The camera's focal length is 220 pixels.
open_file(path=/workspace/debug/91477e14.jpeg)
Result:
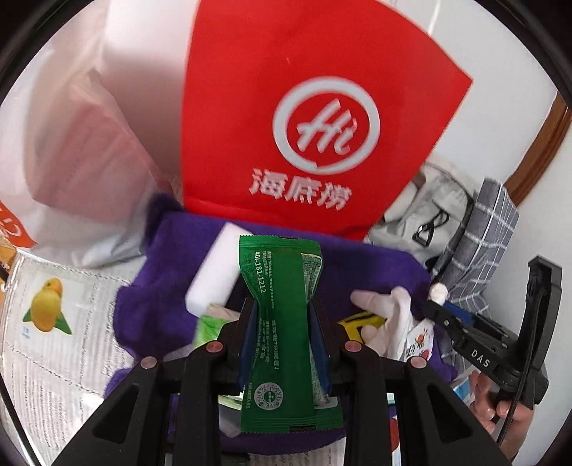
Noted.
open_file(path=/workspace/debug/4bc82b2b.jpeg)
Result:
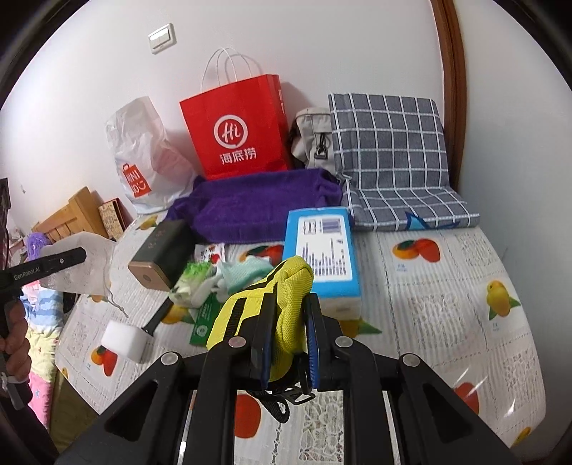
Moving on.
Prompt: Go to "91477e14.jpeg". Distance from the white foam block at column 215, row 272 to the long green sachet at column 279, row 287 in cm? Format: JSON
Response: {"estimate_cm": 6.5}

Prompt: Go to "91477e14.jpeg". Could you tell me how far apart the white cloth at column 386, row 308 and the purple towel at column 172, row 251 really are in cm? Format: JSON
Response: {"estimate_cm": 21.6}

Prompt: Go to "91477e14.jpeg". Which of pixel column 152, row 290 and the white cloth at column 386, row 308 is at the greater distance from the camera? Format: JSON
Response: {"estimate": "white cloth at column 386, row 308"}

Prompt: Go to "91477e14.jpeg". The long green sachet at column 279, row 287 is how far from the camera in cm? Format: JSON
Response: {"estimate_cm": 12.4}

